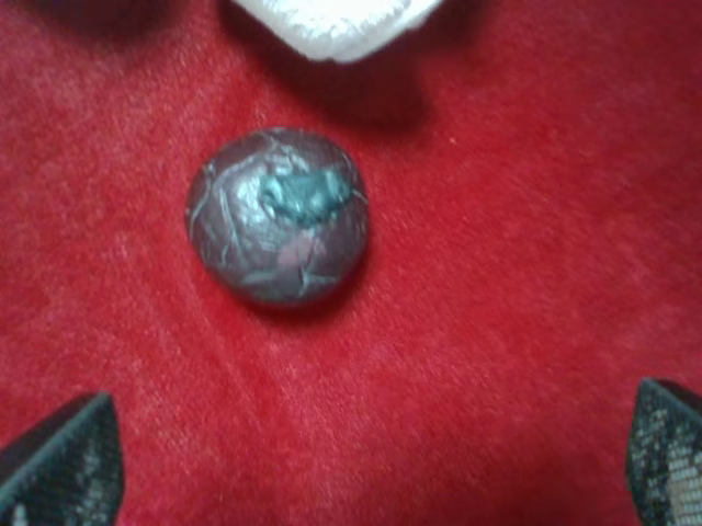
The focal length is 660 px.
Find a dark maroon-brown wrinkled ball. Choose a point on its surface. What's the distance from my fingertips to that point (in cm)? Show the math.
Where the fingertips would meet: pixel (374, 436), depth: about 12.0 cm
Dark maroon-brown wrinkled ball: pixel (276, 213), depth: about 19.8 cm
Forward = object depth - fingertip depth = 19.8 - 12.0 = 7.8 cm
Right of the fingertips: about -2.6 cm
Down from the fingertips: about -4.7 cm
Distance = sqrt(forward^2 + right^2 + down^2) = sqrt(7.8^2 + (-2.6)^2 + (-4.7)^2) = 9.5 cm
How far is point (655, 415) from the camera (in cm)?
11.0
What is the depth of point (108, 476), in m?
0.114
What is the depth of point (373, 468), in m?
0.263
